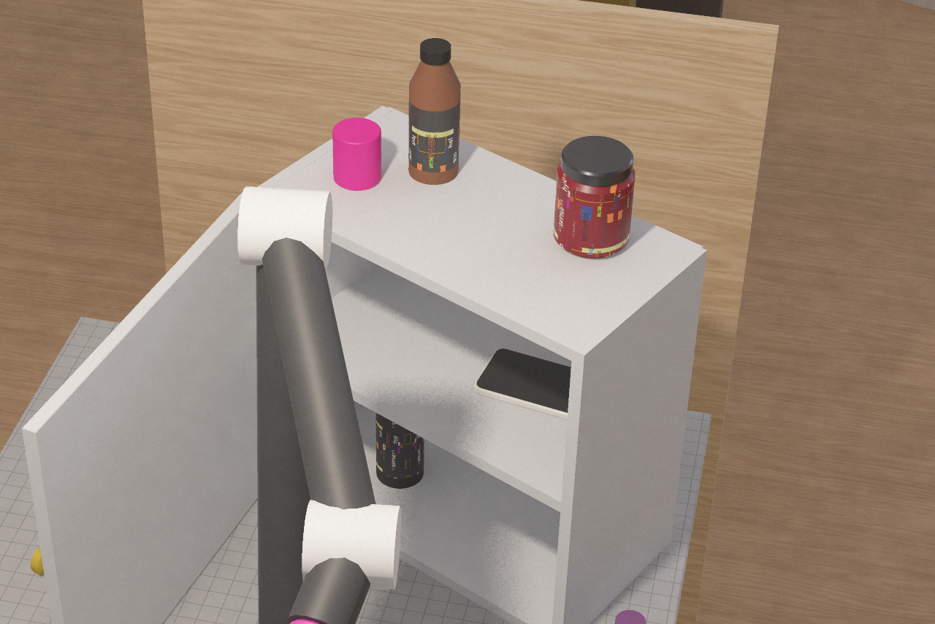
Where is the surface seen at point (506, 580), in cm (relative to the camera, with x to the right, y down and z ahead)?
(4.1, 28.1, 207.4)

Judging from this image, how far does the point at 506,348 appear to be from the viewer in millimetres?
2077

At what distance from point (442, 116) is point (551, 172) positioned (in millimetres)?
626

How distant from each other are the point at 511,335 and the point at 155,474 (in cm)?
41.3

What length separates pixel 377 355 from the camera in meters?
2.063

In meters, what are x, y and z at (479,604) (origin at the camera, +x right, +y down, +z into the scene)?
(0.013, 0.305, 2.063)

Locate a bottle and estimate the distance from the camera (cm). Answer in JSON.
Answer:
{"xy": [434, 115], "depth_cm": 192.8}

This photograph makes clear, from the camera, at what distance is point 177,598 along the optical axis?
204.8cm

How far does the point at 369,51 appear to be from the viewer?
2.488m

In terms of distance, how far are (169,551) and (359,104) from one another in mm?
760

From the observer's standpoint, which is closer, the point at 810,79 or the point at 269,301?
the point at 269,301

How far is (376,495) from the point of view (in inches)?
85.43

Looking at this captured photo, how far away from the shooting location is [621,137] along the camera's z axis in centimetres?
248.7

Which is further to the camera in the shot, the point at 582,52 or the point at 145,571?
the point at 582,52

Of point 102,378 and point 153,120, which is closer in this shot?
point 102,378

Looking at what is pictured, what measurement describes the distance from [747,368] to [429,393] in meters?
1.742

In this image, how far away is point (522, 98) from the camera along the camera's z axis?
2.483 m

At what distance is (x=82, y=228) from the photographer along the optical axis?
13.002 ft
